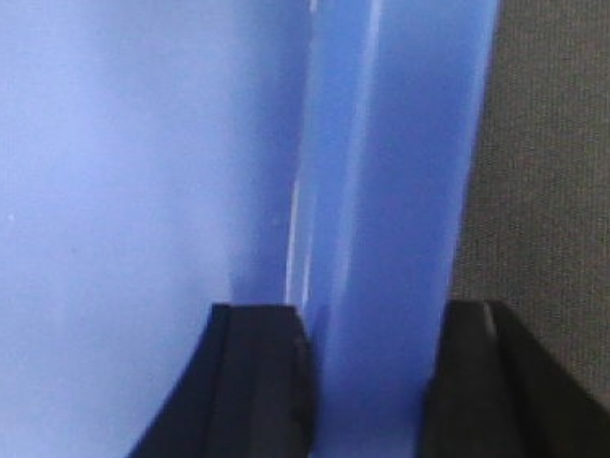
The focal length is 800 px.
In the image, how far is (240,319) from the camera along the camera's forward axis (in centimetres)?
10.3

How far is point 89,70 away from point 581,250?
0.534ft

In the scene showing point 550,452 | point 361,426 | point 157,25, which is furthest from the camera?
point 157,25

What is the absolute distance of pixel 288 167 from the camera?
14.1 cm

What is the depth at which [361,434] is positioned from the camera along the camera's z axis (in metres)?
0.097

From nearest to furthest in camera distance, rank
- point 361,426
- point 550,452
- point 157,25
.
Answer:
point 550,452, point 361,426, point 157,25

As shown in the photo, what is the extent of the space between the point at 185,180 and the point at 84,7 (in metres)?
0.033

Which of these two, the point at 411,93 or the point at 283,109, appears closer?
the point at 411,93

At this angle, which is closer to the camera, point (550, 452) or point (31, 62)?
point (550, 452)

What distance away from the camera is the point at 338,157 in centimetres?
9.6

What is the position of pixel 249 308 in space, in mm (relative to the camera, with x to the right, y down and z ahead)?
(-7, 10, 106)

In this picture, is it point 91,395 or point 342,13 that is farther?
point 91,395

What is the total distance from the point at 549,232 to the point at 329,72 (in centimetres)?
13.2

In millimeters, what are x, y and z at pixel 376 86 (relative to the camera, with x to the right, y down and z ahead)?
(7, -15, 82)

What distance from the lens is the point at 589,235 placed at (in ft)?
0.789

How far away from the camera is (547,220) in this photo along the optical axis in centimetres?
22.2

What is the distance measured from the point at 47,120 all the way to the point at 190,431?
0.071 metres

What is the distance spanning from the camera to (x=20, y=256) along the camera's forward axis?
142mm

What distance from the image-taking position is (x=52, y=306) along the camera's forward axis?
14.6 cm

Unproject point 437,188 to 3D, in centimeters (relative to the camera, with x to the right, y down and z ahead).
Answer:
(1.4, -0.4, 8.6)

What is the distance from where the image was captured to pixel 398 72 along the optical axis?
0.264 feet

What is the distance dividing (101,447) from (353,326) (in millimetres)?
82

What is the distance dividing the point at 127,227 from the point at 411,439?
2.67 inches
